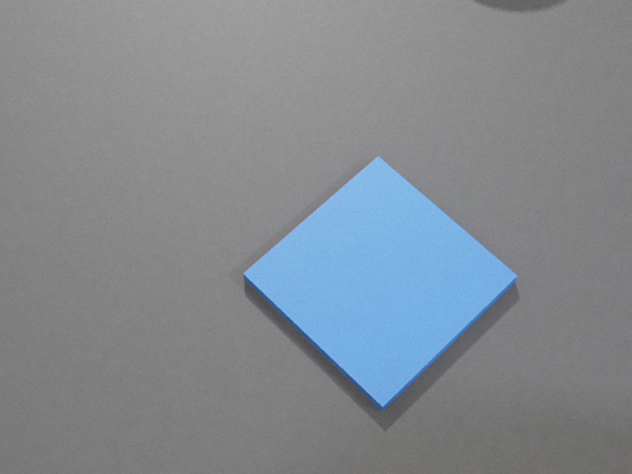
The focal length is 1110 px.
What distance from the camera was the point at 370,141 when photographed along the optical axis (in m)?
0.33

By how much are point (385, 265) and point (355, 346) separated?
0.03m

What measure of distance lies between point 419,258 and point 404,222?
0.040 ft

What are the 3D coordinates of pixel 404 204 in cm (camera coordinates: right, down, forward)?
(2.6, -0.9, 31.9)

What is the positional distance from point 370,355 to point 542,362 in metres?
0.05

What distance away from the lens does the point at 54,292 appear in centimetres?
31.1

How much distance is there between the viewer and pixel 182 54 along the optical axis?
0.35 m

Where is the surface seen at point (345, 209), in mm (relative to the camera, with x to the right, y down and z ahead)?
(9, -8, 318)

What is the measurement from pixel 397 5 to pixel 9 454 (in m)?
0.18

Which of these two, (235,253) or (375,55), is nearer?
(235,253)

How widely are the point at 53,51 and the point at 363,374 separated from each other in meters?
0.14

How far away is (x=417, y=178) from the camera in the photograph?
327 mm

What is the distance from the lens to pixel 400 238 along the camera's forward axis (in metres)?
0.31

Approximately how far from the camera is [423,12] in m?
0.35

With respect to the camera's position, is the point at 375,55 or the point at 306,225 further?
the point at 375,55

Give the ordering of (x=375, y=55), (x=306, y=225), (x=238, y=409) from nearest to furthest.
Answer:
(x=238, y=409) → (x=306, y=225) → (x=375, y=55)

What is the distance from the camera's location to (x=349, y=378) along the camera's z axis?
0.30 metres

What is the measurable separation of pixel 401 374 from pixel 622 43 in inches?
5.22

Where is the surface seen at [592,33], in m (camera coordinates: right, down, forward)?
(0.087, -0.064, 0.350)

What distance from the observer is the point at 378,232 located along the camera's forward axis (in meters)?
0.32

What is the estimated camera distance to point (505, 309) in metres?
0.31

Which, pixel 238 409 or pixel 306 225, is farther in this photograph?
pixel 306 225

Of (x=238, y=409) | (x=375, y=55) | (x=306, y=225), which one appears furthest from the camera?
(x=375, y=55)
